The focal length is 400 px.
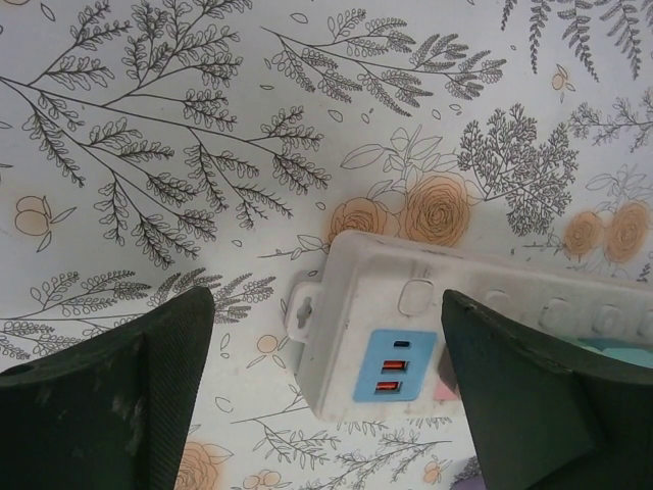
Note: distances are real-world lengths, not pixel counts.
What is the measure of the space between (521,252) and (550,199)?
3.2cm

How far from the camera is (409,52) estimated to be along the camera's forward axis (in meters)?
0.16

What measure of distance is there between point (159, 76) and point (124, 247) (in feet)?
0.20

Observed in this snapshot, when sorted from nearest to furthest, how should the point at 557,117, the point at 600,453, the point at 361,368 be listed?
the point at 600,453
the point at 361,368
the point at 557,117

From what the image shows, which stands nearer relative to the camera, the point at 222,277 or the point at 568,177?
the point at 222,277

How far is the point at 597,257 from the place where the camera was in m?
0.24

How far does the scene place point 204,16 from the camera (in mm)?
134

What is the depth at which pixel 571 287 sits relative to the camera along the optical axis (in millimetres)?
196

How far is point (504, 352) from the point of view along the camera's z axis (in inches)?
3.75

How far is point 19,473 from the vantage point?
6.1cm

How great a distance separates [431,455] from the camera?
9.43 inches

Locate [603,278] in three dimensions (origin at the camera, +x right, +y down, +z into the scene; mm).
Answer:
(168, 19, 237)

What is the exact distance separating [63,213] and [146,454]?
8.7cm

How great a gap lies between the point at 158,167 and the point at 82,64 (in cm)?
3.8

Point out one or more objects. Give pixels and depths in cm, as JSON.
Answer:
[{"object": "white power strip", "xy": [496, 284], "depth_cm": 17.6}]

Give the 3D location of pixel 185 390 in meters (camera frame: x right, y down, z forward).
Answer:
(-0.041, 0.044, 0.120)

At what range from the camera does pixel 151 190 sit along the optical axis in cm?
14.3

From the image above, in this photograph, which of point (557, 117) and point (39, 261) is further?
point (557, 117)
